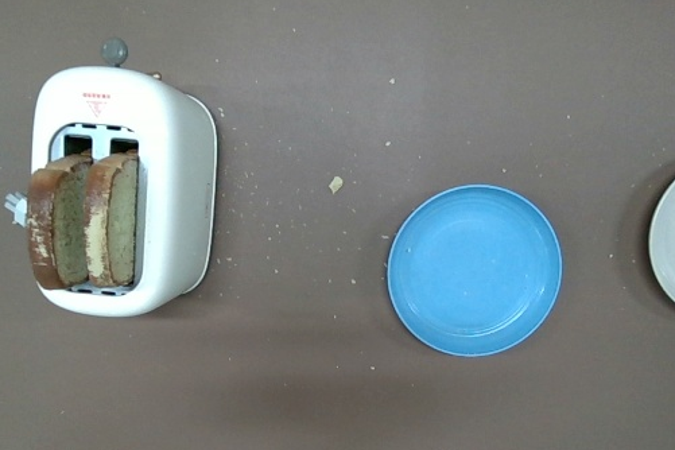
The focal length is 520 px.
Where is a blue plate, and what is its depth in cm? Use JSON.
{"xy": [476, 256], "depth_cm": 61.0}
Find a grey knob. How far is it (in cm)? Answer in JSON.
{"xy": [113, 51], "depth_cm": 45.6}
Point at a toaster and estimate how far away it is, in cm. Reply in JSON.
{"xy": [104, 109], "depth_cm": 44.6}
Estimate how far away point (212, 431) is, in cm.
66.1
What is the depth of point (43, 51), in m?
0.60
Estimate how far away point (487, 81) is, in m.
0.58
